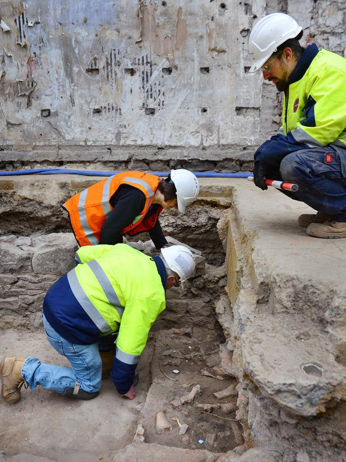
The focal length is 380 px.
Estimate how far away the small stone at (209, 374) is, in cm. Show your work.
Endpoints: (200, 372), (215, 376)
True span ≈ 12.5 cm
Span in the image = sqrt((215 - 200)^2 + (376 - 372)^2) = 16 px
Depth = focal length * true span / span in the image = 380 * 12.5 / 16 = 296.9 cm
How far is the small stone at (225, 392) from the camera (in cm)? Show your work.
Endpoints: (214, 397), (236, 386)
True span ≈ 17.0 cm
Span in the image = sqrt((236 - 214)^2 + (397 - 386)^2) = 25 px
Depth = focal length * true span / span in the image = 380 * 17.0 / 25 = 258.4 cm
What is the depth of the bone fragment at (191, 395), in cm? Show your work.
Endpoints: (181, 404), (200, 386)
True span ≈ 18.5 cm
Span in the image = sqrt((200 - 181)^2 + (404 - 386)^2) = 26 px
Depth = focal length * true span / span in the image = 380 * 18.5 / 26 = 270.4 cm
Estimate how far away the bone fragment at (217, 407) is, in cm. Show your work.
Endpoints: (196, 406), (236, 406)
True span ≈ 26.8 cm
Span in the image = 236 - 196 = 40 px
Depth = focal length * true span / span in the image = 380 * 26.8 / 40 = 254.6 cm
